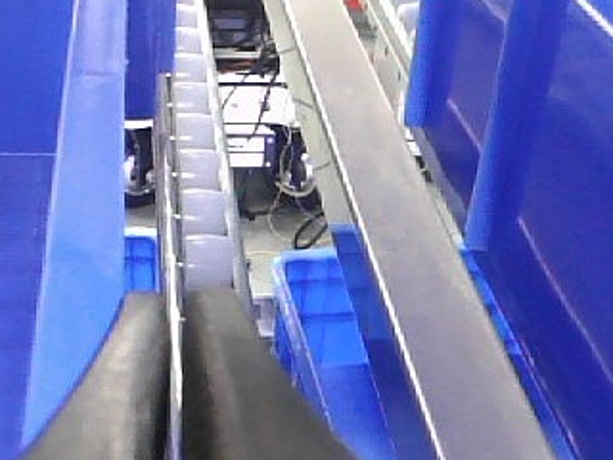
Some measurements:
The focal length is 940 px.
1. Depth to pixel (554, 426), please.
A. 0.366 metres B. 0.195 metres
A
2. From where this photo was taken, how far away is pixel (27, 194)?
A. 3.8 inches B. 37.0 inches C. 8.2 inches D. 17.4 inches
D
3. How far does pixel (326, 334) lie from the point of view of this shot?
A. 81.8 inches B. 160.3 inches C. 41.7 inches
C
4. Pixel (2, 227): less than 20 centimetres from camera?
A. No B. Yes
A
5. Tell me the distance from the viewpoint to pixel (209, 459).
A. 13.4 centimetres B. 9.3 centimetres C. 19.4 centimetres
B
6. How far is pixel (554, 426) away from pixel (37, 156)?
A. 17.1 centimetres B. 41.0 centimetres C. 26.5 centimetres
C
